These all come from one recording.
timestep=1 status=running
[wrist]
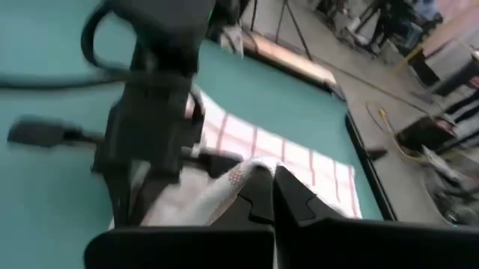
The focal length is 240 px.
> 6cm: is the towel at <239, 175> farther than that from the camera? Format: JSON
{"value": true}
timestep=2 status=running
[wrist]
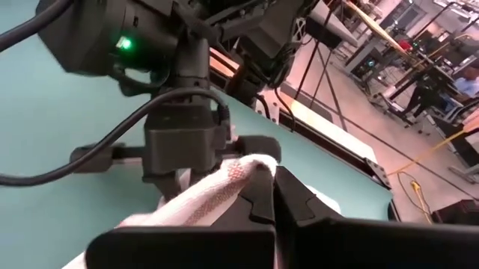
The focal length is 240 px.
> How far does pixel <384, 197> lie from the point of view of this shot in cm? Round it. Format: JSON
{"value_cm": 49}
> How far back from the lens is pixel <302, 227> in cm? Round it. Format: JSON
{"value_cm": 6}
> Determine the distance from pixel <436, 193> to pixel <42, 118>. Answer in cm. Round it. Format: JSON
{"value_cm": 372}
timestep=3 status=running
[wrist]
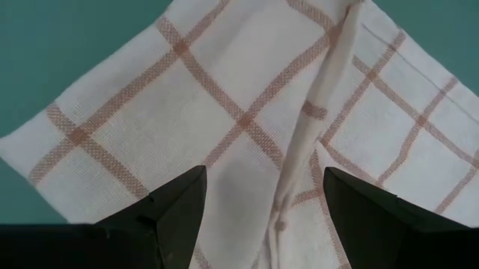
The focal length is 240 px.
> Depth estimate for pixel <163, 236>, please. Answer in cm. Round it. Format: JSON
{"value_cm": 6}
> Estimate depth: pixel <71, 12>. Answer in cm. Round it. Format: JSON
{"value_cm": 14}
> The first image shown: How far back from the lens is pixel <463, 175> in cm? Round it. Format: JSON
{"value_cm": 263}
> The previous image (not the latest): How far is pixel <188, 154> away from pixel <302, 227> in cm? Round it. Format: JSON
{"value_cm": 14}
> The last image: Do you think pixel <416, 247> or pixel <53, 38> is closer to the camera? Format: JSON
{"value": "pixel <416, 247>"}
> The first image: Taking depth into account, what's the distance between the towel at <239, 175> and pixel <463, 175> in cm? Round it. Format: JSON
{"value_cm": 352}
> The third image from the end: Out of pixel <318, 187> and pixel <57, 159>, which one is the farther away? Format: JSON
{"value": "pixel <318, 187>"}
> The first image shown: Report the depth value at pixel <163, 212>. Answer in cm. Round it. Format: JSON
{"value_cm": 27}
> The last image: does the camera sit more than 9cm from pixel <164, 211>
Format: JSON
{"value": false}
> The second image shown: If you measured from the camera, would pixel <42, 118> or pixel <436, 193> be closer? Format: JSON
{"value": "pixel <42, 118>"}
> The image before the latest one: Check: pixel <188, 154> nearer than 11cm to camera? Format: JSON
{"value": false}
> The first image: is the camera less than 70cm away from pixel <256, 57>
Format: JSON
{"value": true}
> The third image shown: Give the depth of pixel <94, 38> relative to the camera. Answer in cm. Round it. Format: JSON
{"value_cm": 14}
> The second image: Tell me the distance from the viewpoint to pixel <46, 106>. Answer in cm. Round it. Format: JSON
{"value_cm": 28}
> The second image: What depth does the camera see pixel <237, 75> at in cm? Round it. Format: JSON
{"value_cm": 43}
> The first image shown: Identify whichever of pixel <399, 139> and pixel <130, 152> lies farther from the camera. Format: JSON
{"value": "pixel <399, 139>"}
